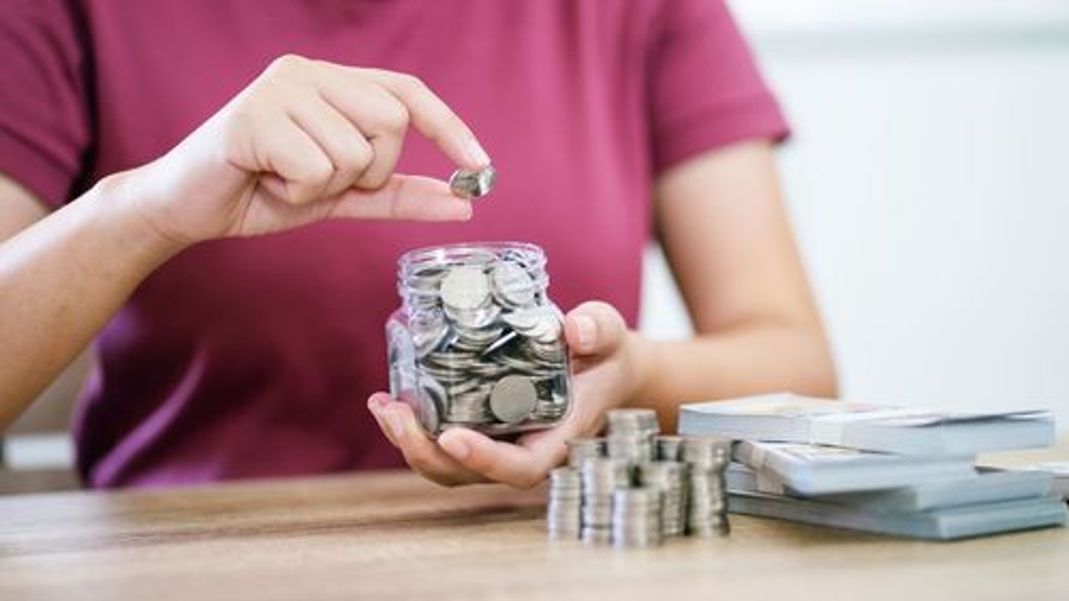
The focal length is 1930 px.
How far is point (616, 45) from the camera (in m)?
1.213
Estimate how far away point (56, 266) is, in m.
0.946
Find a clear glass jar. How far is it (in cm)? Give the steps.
Position in the image: (479, 338)
Endpoints: (437, 247), (518, 430)
Size in the image = √((518 - 437)² + (430 - 247)²) = 200 px
Actual size ≈ 8.7 cm
Distance = focal length × actual size / size in the image = 1930 × 8.7 / 200 = 84.0 cm
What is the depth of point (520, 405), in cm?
83.9
